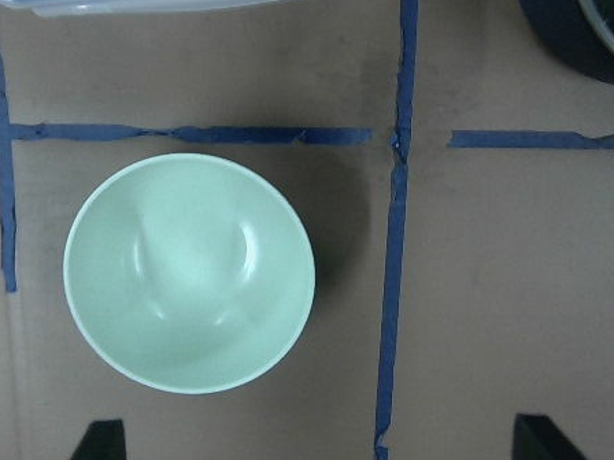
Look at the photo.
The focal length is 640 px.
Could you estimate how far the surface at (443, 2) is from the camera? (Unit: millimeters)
It's roughly 350 millimeters from the lens.

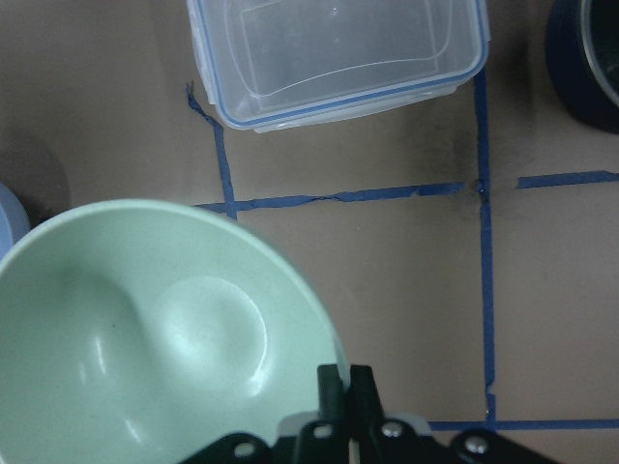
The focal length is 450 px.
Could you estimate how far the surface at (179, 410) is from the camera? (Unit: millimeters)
It's roughly 211 millimeters from the lens.

